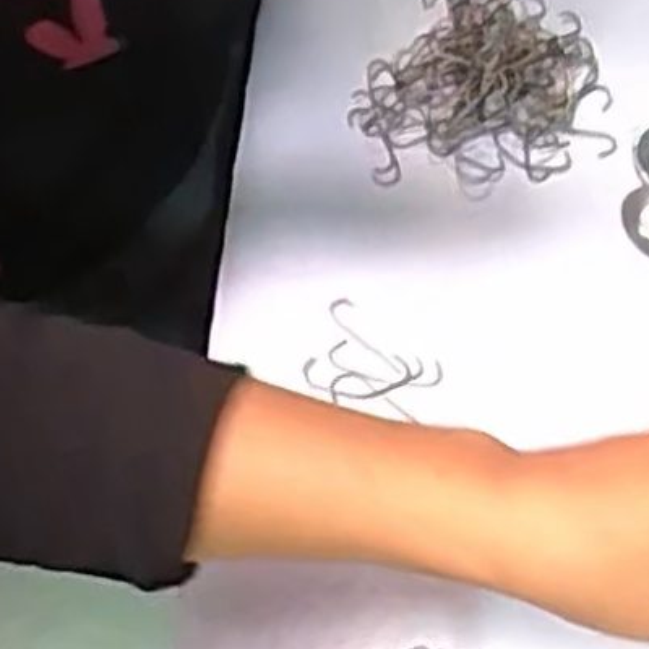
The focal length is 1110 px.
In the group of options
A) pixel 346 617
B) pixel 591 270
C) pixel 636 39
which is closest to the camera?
pixel 346 617

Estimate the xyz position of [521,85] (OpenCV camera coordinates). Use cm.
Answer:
(9.5, -11.3, 54.2)

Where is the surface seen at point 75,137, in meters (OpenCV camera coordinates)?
(-0.113, -0.085, 0.545)

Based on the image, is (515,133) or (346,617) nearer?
(346,617)

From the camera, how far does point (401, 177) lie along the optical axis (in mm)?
537

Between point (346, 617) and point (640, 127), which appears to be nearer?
point (346, 617)

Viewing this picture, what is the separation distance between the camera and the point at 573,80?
1.791 feet

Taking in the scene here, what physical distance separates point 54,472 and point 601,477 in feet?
0.494

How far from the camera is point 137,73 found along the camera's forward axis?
21.03 inches

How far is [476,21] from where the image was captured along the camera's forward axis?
563 millimetres

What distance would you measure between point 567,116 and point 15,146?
257mm

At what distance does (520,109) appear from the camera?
540mm

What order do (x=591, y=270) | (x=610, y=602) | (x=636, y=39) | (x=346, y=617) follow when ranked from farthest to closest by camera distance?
(x=636, y=39) → (x=591, y=270) → (x=346, y=617) → (x=610, y=602)

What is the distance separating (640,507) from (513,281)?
0.751 feet

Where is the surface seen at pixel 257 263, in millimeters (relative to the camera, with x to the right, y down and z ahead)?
(-30, -27, 523)

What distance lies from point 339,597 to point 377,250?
6.38 inches

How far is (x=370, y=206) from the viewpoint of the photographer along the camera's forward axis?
1.740 ft

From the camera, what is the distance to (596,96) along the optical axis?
0.541m

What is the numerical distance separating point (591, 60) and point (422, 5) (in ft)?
0.287

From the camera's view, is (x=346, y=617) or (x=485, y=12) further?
(x=485, y=12)

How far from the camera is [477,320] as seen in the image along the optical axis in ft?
1.634

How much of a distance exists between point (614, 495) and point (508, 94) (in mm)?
294

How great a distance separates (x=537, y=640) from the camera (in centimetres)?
44.0
